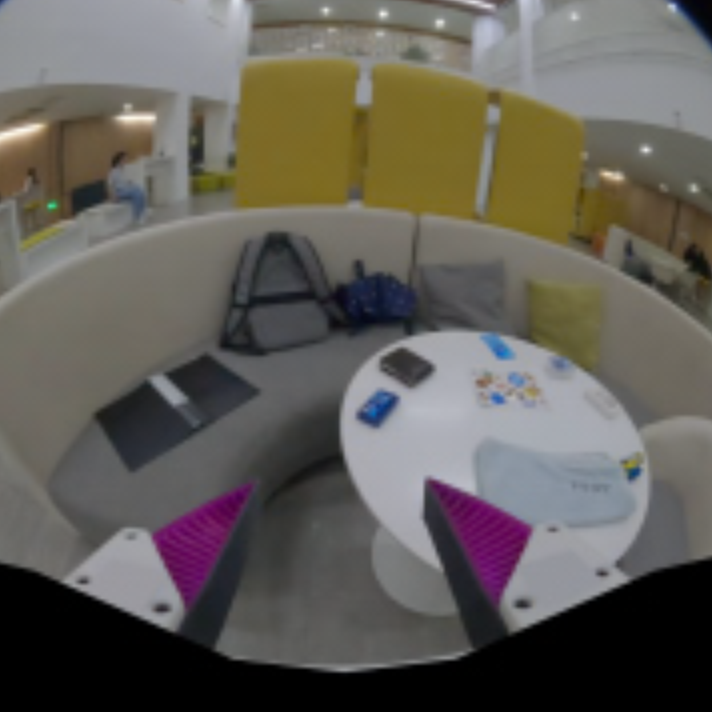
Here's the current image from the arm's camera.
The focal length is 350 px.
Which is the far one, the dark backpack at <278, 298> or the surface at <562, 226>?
the surface at <562, 226>
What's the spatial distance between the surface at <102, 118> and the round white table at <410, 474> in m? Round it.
8.5 metres
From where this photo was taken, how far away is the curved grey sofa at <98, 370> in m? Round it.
0.9 metres
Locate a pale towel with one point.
<570, 486>
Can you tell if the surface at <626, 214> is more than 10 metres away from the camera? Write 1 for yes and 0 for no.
0
